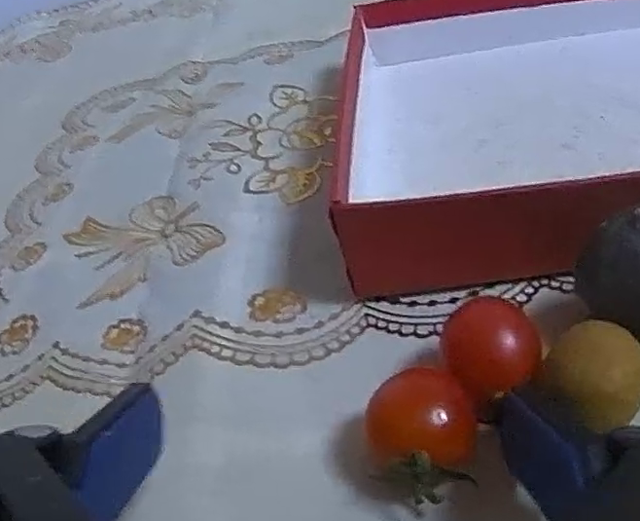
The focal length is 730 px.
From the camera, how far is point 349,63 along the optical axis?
284mm

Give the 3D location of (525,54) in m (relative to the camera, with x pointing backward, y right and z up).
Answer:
(-0.326, 0.098, 0.098)

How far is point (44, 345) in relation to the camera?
0.762 feet

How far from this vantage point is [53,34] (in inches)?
23.11

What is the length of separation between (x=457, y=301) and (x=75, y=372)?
11.9 cm

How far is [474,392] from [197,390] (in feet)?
0.26

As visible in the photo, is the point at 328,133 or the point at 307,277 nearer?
the point at 307,277

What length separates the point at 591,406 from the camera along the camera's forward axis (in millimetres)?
147

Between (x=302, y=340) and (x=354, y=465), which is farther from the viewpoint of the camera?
(x=302, y=340)

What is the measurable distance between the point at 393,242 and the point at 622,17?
8.37 inches

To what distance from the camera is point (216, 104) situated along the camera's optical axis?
36.3 centimetres

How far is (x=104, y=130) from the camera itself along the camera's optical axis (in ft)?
1.22

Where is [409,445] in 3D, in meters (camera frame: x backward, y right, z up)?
(-0.151, 0.019, -0.040)

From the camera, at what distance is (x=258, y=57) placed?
1.345ft

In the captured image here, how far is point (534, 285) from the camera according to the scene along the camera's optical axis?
0.20m

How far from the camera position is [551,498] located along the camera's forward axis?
4.43 inches

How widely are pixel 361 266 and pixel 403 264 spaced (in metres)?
0.01

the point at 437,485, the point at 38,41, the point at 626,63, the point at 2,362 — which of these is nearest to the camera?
the point at 437,485

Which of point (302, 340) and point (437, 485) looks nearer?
point (437, 485)

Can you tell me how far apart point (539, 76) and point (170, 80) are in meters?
0.22

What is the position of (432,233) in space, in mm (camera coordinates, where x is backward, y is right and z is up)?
(-197, 31, 7)

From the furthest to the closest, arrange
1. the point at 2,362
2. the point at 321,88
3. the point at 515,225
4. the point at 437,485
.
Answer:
the point at 321,88 → the point at 2,362 → the point at 515,225 → the point at 437,485

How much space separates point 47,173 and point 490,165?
219mm
